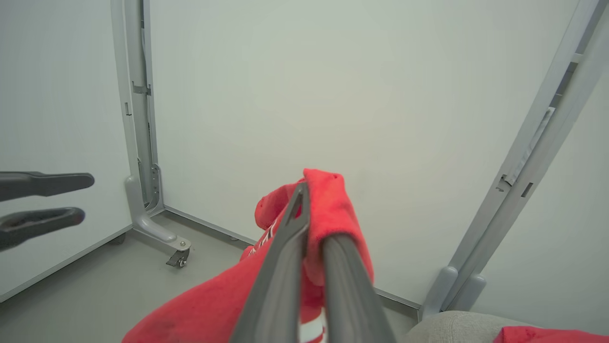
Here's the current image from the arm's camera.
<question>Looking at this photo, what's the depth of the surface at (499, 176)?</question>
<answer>50.9 cm</answer>
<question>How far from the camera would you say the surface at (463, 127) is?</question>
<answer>50.5 cm</answer>
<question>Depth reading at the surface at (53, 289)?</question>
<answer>53.4 cm</answer>
